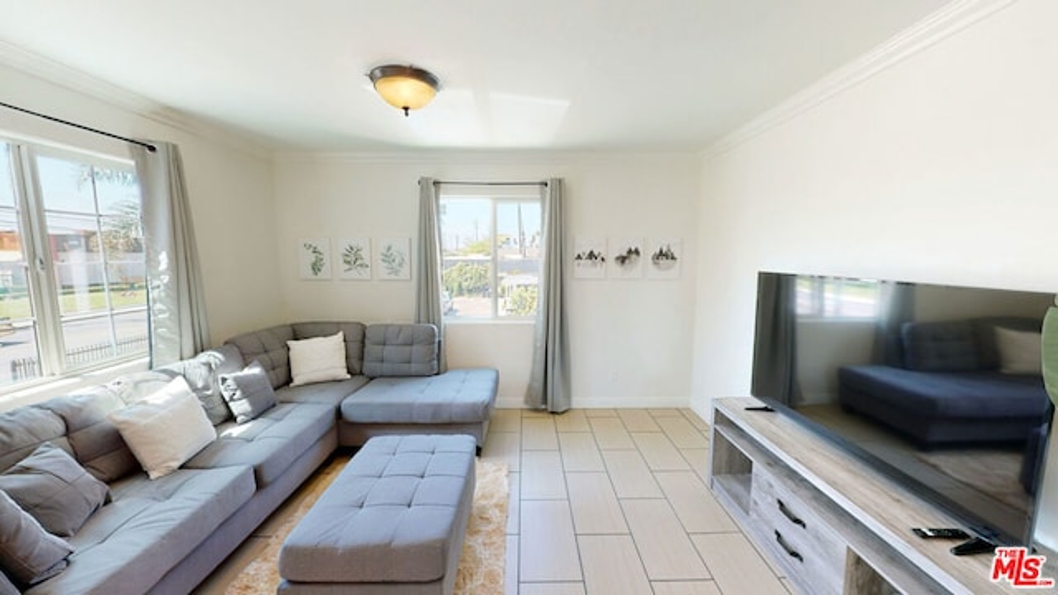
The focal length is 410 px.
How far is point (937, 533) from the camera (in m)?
1.34
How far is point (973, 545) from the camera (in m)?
1.28
